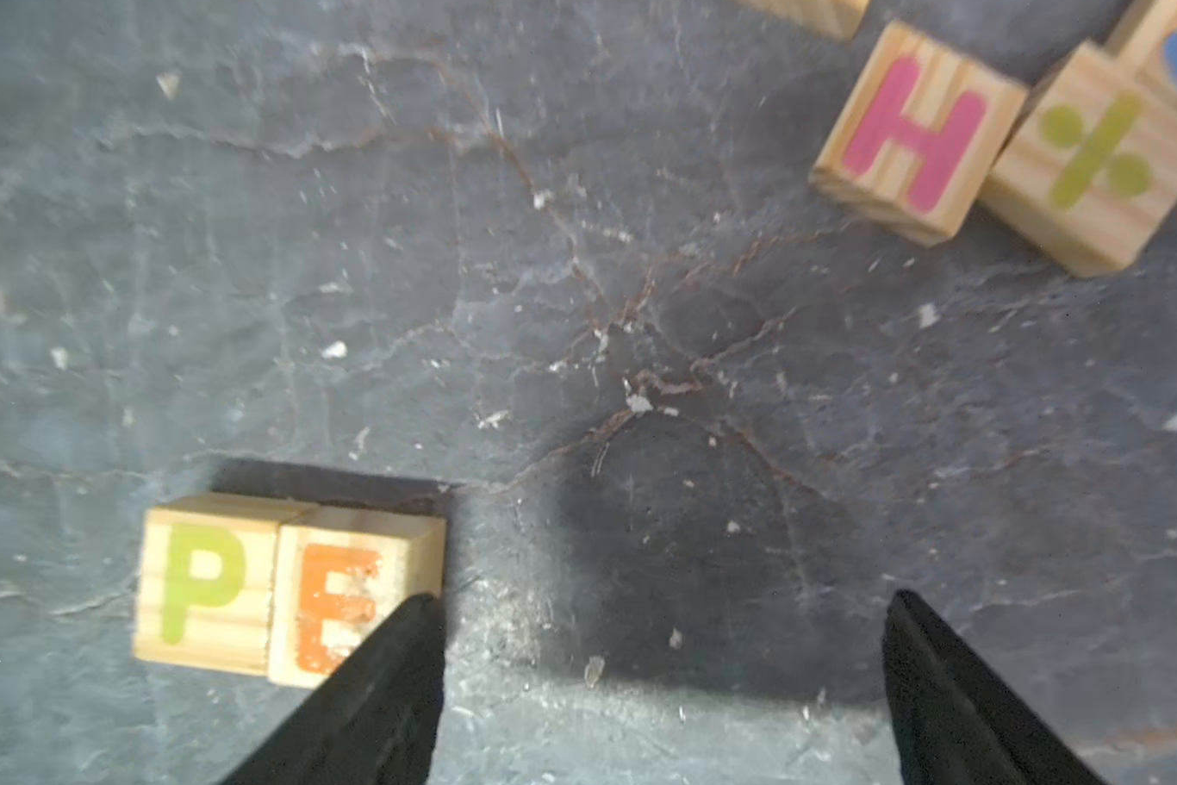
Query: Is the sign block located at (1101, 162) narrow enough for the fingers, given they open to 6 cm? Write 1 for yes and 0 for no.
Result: 1
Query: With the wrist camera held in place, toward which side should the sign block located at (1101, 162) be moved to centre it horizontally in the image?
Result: left
